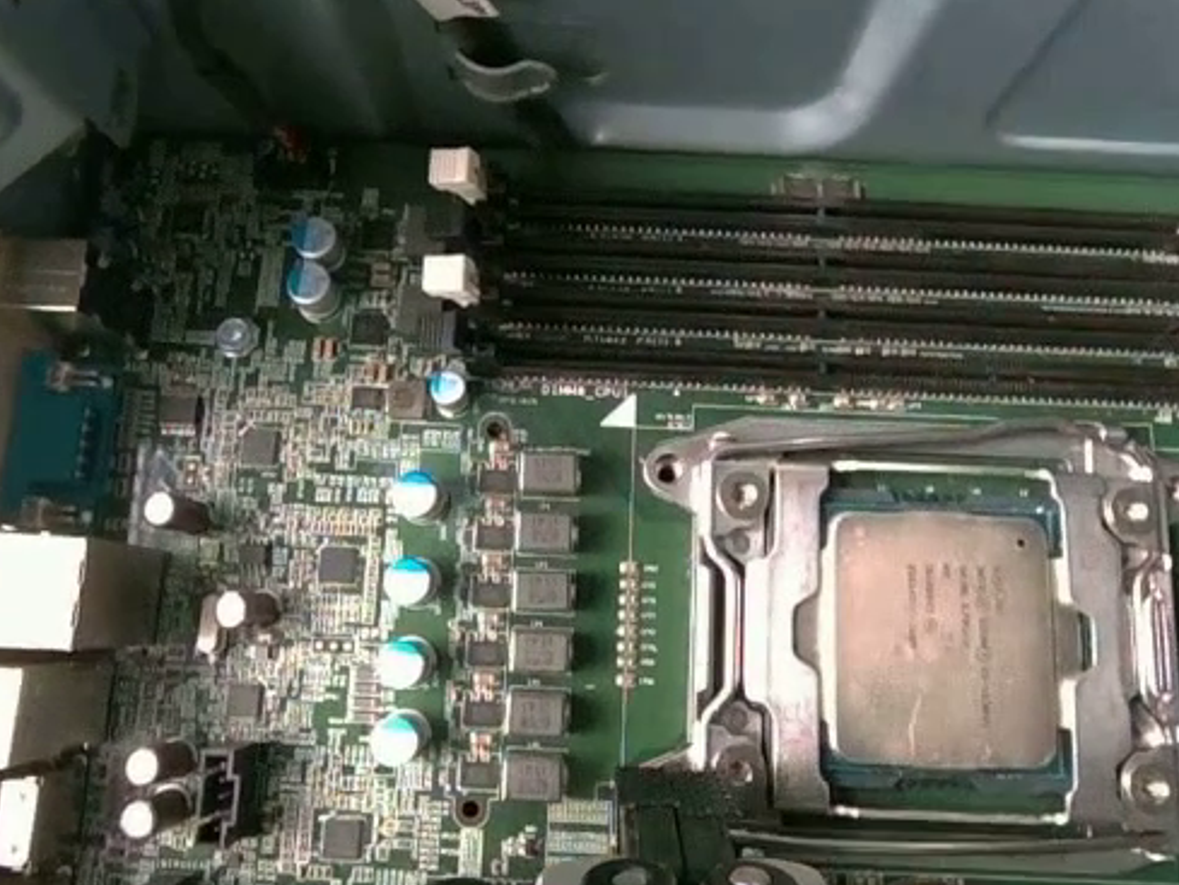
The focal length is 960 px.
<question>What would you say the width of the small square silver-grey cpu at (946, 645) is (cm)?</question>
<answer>About 4.0 cm across.</answer>
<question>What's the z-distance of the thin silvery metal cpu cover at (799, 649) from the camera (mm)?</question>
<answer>Looks like 162 mm.</answer>
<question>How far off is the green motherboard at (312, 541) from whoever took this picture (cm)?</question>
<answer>It's 17.2 cm away.</answer>
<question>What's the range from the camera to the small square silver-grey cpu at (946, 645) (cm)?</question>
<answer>Roughly 16.1 cm from the viewpoint.</answer>
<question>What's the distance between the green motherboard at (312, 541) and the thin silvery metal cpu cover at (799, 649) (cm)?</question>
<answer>8.8 cm</answer>
